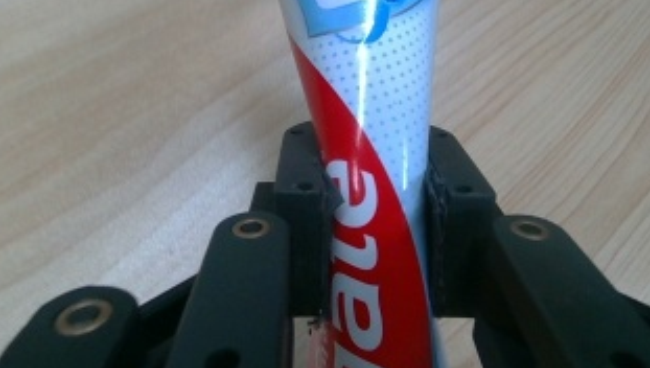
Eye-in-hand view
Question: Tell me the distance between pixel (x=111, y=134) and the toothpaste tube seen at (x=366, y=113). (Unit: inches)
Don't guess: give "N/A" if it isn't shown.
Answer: 4.5 inches

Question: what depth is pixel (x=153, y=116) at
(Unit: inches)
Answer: 6.5 inches

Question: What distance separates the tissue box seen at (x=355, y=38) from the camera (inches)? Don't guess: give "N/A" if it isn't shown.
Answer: N/A

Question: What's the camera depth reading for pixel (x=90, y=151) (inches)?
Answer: 6.2 inches

